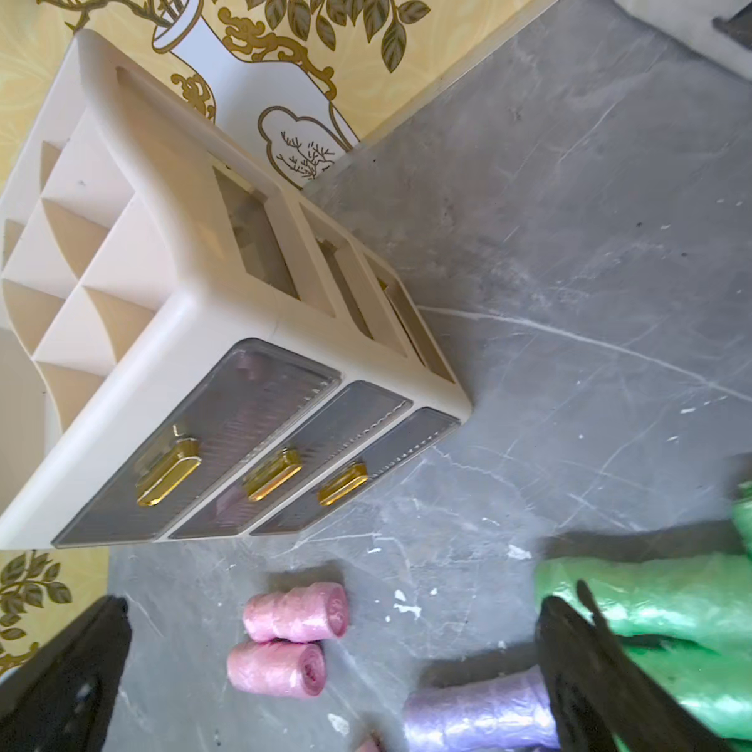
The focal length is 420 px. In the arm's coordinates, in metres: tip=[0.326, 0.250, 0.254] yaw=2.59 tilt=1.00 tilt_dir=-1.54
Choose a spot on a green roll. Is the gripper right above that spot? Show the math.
Green roll: at (702, 599)
Spot straight below the gripper: (564, 562)
Gap right in the image: about 0.061 m
Gap up in the image: about -0.013 m
Image right, in the arm's axes = (cos(yaw), sin(yaw)) = (cos(2.59), sin(2.59)) = (-0.852, 0.524)
Image up, in the arm's axes = (-sin(yaw), cos(yaw)) = (-0.524, -0.852)
Move = gap right * image right + gap up * image up = 0.061 * (-0.852, 0.524) + (-0.013) * (-0.524, -0.852) = (-0.045, 0.043) m
Target = tip + move = (0.326, 0.250) + (-0.045, 0.043) = (0.281, 0.293) m
Distance to move = sqrt((-0.045)^2 + 0.043^2) = 0.062 m
Lined up (within 0.02 m)? 0.062 >= 0.02, so no
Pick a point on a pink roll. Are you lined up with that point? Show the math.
Pink roll: at (279, 669)
Spot straight below the gripper: (564, 562)
Gap right in the image: about -0.228 m
Gap up in the image: about -0.091 m
Image right, in the arm's axes = (cos(yaw), sin(yaw)) = (cos(2.59), sin(2.59)) = (-0.852, 0.524)
Image up, in the arm's axes = (-sin(yaw), cos(yaw)) = (-0.524, -0.852)
Move = gap right * image right + gap up * image up = -0.228 * (-0.852, 0.524) + (-0.091) * (-0.524, -0.852) = (0.242, -0.042) m
Target = tip + move = (0.326, 0.250) + (0.242, -0.042) = (0.568, 0.208) m
Distance to move = sqrt(0.242^2 + (-0.042)^2) = 0.246 m
Lined up (within 0.02 m)? 0.246 >= 0.02, so no
